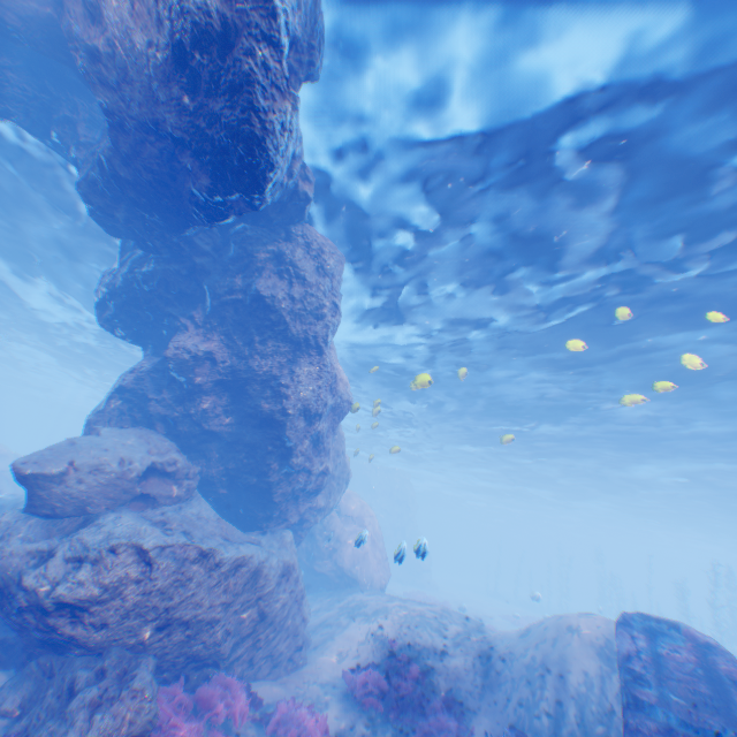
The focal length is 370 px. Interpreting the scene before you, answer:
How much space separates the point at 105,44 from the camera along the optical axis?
589cm

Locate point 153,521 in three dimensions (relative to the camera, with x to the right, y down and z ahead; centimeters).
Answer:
(-505, 359, 867)

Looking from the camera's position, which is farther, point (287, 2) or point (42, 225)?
point (42, 225)

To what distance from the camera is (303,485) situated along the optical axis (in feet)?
40.3

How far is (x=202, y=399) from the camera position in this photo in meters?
10.9

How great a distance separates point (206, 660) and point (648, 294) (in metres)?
15.5

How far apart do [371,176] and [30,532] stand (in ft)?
36.4

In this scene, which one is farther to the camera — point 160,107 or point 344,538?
point 344,538

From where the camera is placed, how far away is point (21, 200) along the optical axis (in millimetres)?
14047

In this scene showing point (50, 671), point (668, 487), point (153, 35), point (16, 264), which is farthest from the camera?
point (668, 487)

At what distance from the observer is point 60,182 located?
1264cm

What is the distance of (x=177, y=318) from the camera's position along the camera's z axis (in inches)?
425

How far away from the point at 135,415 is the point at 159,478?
2.26 meters

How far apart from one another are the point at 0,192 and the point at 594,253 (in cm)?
2087

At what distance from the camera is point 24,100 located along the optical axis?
8.70 meters

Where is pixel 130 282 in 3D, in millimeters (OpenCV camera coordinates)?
(-6806, -2455, 10547)

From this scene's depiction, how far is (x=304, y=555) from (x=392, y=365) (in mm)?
10752

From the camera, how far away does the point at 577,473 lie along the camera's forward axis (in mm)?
32844

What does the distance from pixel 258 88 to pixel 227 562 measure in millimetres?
9239

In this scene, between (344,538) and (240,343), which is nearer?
(240,343)

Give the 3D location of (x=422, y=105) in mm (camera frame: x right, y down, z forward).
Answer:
(1155, -5676, 7949)

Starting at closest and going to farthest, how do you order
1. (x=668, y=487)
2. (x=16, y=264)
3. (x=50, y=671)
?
(x=50, y=671) → (x=16, y=264) → (x=668, y=487)

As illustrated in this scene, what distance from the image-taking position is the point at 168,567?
739 cm
